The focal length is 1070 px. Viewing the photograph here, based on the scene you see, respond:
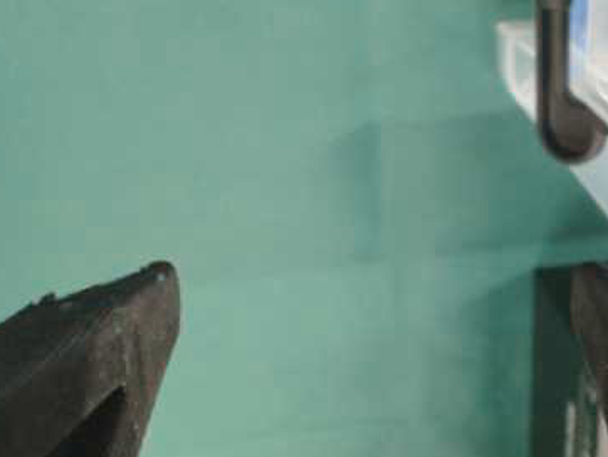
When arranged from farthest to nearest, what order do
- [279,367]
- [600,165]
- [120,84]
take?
[279,367] > [120,84] > [600,165]

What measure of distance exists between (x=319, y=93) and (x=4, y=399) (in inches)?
11.69

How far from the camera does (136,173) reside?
40.1cm

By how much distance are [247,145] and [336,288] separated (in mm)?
70

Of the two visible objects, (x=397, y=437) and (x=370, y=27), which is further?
(x=397, y=437)

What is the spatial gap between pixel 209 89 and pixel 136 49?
1.14 inches

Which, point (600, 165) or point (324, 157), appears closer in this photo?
point (600, 165)

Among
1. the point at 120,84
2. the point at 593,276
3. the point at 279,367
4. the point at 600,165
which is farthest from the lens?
the point at 279,367

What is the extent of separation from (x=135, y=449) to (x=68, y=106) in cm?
25.7

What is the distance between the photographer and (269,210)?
16.18 inches

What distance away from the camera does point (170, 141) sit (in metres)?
0.397

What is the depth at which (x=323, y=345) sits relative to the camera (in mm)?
436

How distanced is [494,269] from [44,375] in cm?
33.1

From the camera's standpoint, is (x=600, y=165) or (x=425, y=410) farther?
(x=425, y=410)

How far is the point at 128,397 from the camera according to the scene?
147 mm

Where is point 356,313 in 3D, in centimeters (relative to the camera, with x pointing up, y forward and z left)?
(-3.4, 43.2, -2.1)

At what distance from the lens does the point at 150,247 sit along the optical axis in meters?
0.413

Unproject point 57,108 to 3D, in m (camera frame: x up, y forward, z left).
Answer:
(0.043, 0.388, 0.088)

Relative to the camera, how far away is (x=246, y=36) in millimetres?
384

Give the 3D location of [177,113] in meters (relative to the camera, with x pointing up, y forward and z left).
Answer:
(0.042, 0.393, 0.046)

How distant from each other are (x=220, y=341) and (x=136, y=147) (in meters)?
0.087

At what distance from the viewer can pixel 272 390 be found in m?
0.442

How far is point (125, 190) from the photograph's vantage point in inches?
15.85
